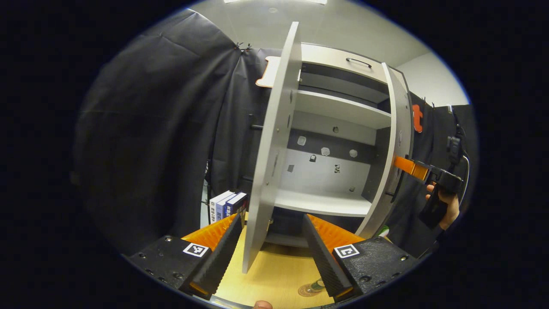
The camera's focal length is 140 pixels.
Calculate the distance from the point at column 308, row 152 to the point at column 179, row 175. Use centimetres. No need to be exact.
~64 cm
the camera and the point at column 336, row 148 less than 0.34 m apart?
no
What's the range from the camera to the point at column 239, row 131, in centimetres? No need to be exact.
~72 cm
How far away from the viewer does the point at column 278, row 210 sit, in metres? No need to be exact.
~0.68 m
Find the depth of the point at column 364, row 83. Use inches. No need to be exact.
~16 in
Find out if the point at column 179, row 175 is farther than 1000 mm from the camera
no
